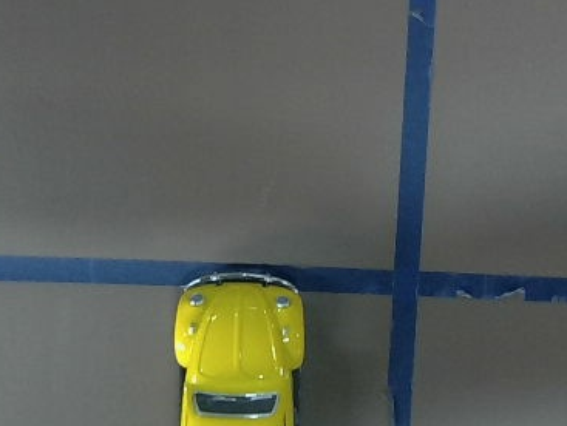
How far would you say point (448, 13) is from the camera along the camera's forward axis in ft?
0.871

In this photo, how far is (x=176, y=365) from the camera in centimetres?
27.9

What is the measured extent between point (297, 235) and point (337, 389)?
6.3 centimetres

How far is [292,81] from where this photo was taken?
26.7cm

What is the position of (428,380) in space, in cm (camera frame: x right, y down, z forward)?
(5.7, 6.6, 27.9)

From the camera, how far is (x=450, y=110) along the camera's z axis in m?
0.269

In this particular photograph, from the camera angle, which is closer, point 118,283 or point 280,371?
point 280,371

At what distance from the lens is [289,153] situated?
10.63 inches

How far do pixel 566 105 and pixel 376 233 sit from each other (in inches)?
3.35

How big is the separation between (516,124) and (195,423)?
160 mm

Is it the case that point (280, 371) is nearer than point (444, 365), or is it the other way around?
point (280, 371)

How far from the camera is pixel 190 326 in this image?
0.253 m

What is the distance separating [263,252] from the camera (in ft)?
0.899

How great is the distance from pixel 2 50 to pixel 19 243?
7.2cm

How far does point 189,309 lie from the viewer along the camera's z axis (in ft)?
0.837

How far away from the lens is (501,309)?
0.907 ft

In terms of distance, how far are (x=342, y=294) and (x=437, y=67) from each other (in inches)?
3.64

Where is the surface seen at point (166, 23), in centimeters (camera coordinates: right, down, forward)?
(-4.3, -6.9, 26.5)

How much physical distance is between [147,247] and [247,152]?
0.053 metres

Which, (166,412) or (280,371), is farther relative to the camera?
(166,412)

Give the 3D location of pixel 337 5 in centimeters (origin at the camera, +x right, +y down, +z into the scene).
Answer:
(2.0, -7.6, 26.5)
